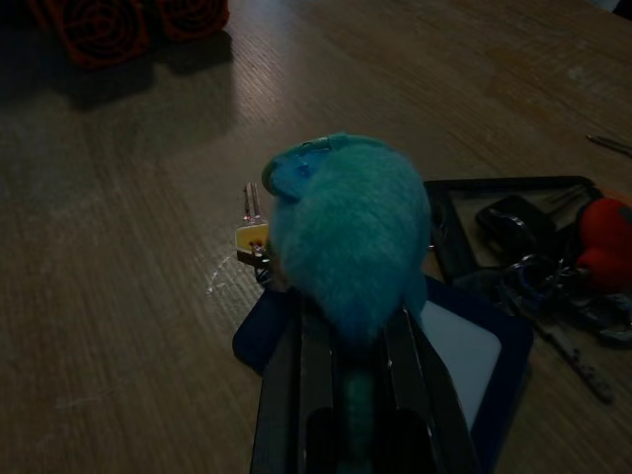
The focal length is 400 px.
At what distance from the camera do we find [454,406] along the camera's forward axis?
0.07m

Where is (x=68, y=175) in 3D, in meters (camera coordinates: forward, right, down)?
(0.208, -0.132, -0.033)

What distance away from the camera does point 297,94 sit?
25.9 centimetres

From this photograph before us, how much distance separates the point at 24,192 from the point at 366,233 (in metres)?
0.20

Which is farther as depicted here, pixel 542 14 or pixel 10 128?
pixel 542 14

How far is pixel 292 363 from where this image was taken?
0.239ft

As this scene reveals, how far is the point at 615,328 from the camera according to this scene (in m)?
0.17

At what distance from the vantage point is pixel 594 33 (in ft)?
1.15

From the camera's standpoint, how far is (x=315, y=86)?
26.7cm

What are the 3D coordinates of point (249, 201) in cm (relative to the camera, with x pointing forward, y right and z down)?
(20.0, -3.4, -1.8)

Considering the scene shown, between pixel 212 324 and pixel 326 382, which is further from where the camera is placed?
pixel 212 324

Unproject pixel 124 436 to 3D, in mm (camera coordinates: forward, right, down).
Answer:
(135, -66, 69)

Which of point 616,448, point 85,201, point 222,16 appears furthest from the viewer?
point 222,16

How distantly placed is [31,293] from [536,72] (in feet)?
1.17

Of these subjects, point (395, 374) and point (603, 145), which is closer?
point (395, 374)

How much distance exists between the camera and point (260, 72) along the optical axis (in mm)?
273

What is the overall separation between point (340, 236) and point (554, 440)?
0.12 metres

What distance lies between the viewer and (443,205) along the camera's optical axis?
7.83 inches

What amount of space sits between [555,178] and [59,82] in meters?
0.31

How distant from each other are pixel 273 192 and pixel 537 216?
143 millimetres

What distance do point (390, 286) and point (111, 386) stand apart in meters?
0.12

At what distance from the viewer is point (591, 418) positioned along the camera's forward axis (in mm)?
146

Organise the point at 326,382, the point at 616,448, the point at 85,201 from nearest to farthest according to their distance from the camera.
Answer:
1. the point at 326,382
2. the point at 616,448
3. the point at 85,201
